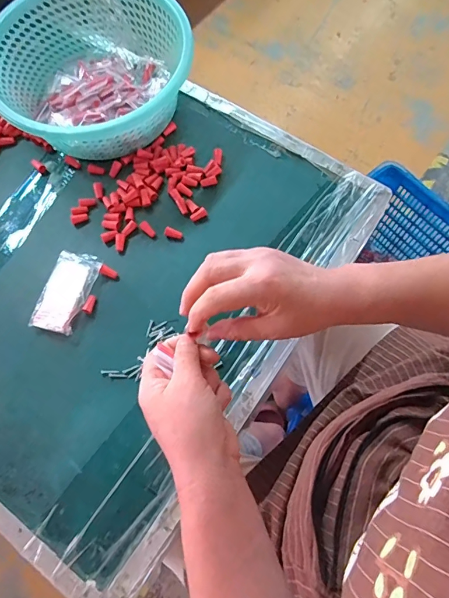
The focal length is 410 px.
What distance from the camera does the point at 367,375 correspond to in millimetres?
545

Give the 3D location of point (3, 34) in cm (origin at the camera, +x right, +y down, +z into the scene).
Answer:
(-30.2, -36.1, 54.5)

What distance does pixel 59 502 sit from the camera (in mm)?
440

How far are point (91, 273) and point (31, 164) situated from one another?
0.207 meters

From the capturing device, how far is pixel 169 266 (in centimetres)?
53.4

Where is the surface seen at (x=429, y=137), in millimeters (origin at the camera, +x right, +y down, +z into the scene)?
(769, -608, 1523)

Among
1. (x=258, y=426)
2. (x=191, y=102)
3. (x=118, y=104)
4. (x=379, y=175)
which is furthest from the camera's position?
(x=379, y=175)

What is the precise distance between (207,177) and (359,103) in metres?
1.288

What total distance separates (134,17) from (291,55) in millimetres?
1196

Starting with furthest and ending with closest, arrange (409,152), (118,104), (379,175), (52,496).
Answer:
(409,152) → (379,175) → (118,104) → (52,496)

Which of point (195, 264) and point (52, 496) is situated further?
point (195, 264)

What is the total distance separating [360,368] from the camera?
0.554 m

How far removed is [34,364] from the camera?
1.611 ft

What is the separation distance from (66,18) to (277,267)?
21.57 inches

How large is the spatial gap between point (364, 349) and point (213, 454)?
337mm

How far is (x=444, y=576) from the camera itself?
0.177 metres

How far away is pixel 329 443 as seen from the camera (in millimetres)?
379

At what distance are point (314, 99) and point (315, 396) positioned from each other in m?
1.368

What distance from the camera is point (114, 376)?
478 millimetres

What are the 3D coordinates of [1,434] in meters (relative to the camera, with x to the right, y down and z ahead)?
(-0.254, 0.154, 0.467)

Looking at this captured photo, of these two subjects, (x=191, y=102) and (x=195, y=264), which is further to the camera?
(x=191, y=102)

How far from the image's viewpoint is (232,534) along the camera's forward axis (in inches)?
11.28

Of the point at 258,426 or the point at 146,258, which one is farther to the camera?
the point at 258,426
